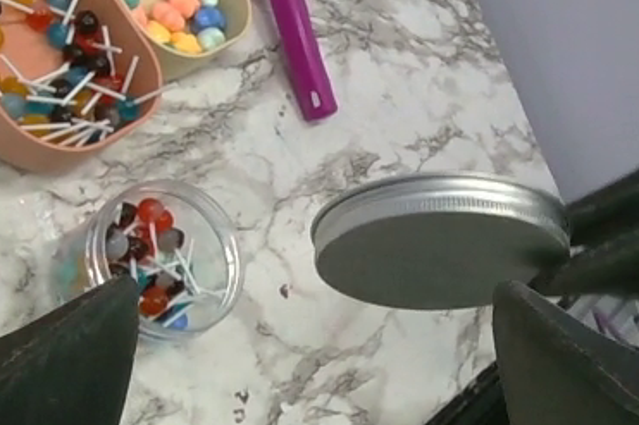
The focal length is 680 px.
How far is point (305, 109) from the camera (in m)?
0.523
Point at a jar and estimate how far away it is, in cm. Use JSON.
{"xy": [192, 279], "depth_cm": 36.4}
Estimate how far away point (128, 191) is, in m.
0.339
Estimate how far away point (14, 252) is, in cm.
34.5
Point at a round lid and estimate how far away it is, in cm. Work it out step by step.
Position in the image: (414, 241)
Edge pixels: (314, 241), (569, 241)
Size in the image = 569 - 314 = 255 px
True size ~ 7.9 cm
Distance = focal length * true size / size in the image = 680 * 7.9 / 255 = 21.1 cm
